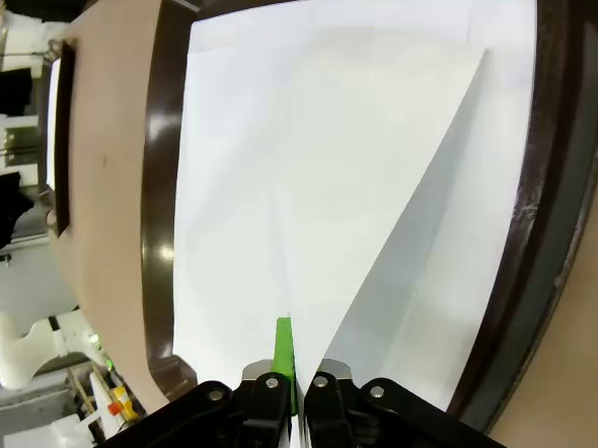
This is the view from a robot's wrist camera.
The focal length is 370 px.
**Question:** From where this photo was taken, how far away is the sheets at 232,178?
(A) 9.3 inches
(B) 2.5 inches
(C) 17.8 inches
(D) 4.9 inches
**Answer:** A

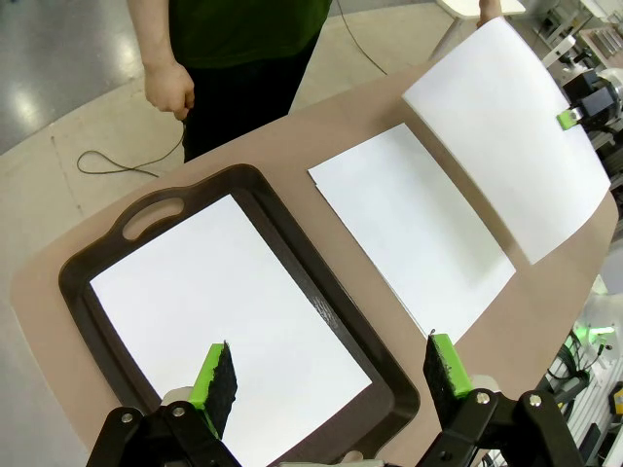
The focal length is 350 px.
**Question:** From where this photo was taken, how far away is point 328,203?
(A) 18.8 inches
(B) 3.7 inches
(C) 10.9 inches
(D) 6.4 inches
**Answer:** A

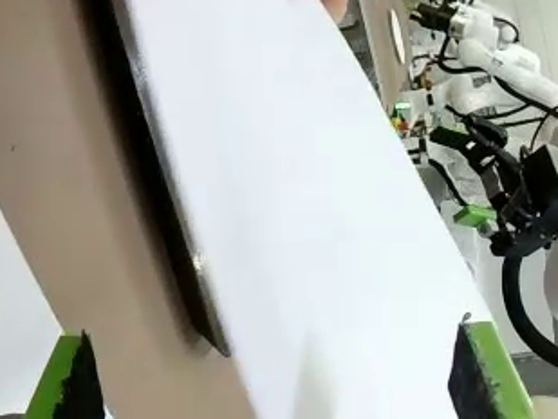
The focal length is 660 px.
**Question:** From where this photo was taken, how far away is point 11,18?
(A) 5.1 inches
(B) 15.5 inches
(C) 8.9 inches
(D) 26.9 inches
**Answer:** B

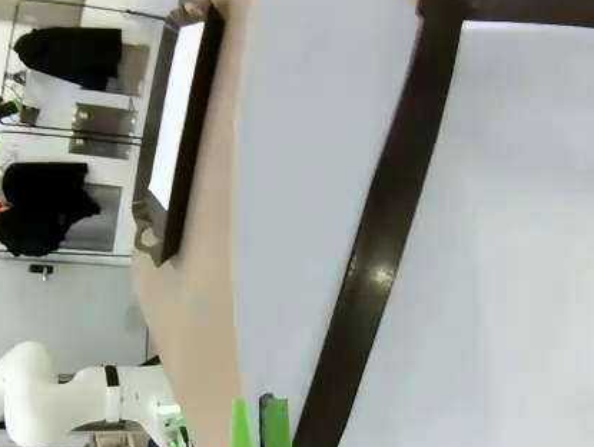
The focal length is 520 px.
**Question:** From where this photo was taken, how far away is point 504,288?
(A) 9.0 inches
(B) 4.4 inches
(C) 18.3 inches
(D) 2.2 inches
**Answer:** A

